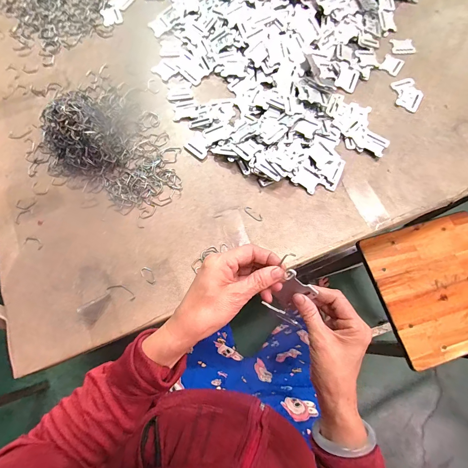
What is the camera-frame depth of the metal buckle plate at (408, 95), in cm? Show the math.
Edges: (403, 78), (413, 113)
Actual size parallel to the image plane ~ 7.5 cm
Size in pixels = sqrt((413 - 403)**2 + (113 - 78)**2) = 36 px
Focal length ~ 270 px
Depth = focal length * actual size / size in pixels = 270 * 7.5 / 36 = 56.2 cm
